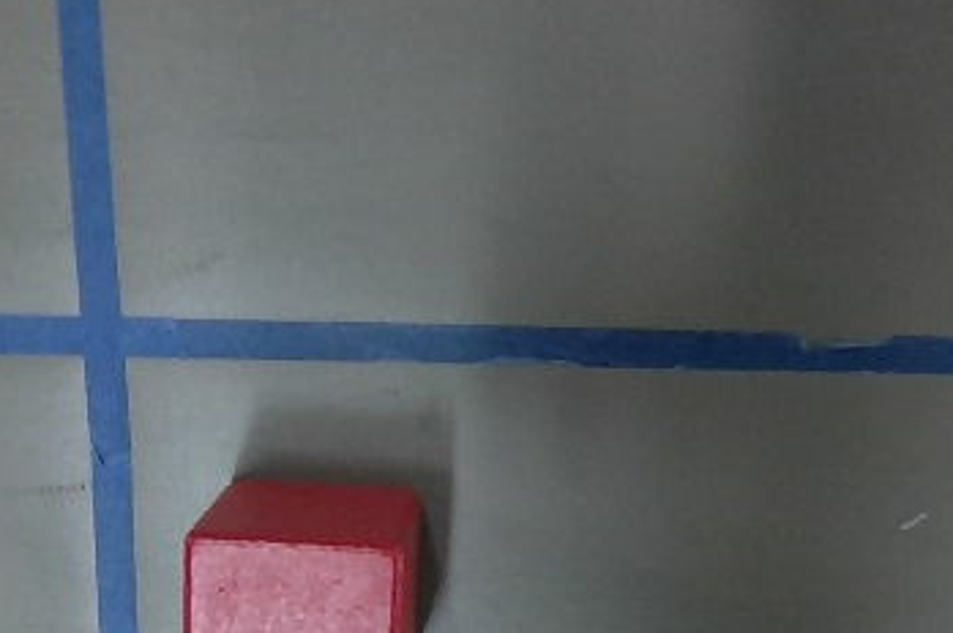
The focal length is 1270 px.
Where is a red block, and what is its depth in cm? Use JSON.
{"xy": [299, 566], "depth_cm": 28.0}
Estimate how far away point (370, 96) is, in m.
0.30
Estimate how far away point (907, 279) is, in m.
0.32
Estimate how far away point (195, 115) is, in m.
0.30
